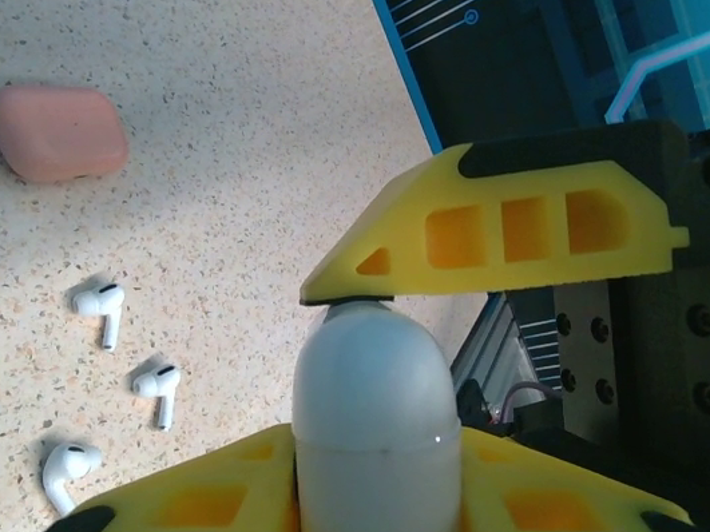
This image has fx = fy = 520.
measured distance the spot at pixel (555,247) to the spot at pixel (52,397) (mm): 229
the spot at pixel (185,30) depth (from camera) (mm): 354
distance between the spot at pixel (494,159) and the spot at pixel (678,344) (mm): 63
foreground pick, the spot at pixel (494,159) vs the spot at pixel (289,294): spot at pixel (494,159)
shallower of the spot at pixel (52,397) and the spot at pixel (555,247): spot at pixel (555,247)
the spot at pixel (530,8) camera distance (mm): 615
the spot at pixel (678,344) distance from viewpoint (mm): 111
